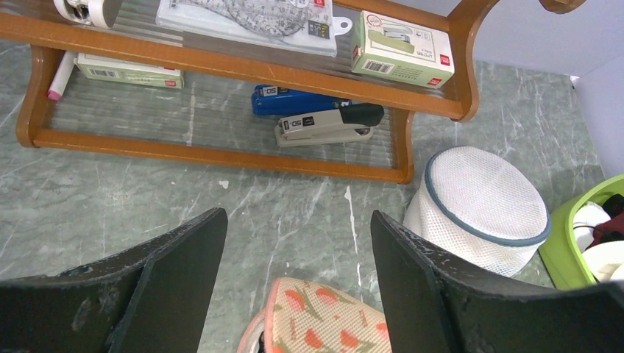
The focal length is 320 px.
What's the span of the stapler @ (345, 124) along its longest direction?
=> 14.9 cm
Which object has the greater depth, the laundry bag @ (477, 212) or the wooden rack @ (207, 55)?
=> The laundry bag
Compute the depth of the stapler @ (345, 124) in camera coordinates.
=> 43.4 cm
